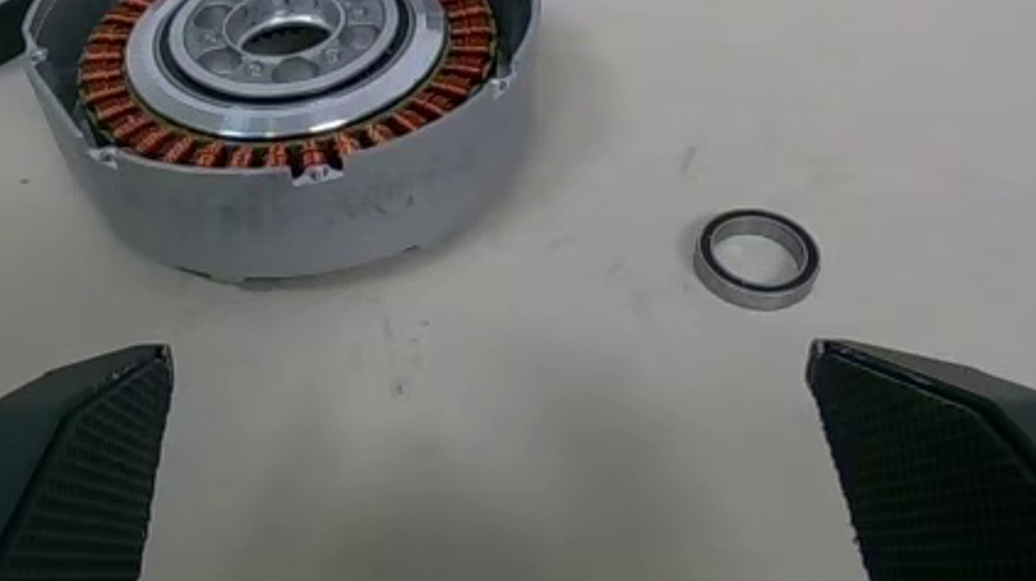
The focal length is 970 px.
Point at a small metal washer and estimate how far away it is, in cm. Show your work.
Position in the image: (745, 221)
Edges: (700, 245), (816, 275)
Apparent size = √((816 - 700)² + (275 - 245)²) = 120 px
Real size ≈ 1.9 cm
Distance = focal length × real size / apparent size = 970 × 1.9 / 120 = 15.4 cm
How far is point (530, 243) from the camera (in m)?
0.17
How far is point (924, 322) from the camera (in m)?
0.15
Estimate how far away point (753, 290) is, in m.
0.16
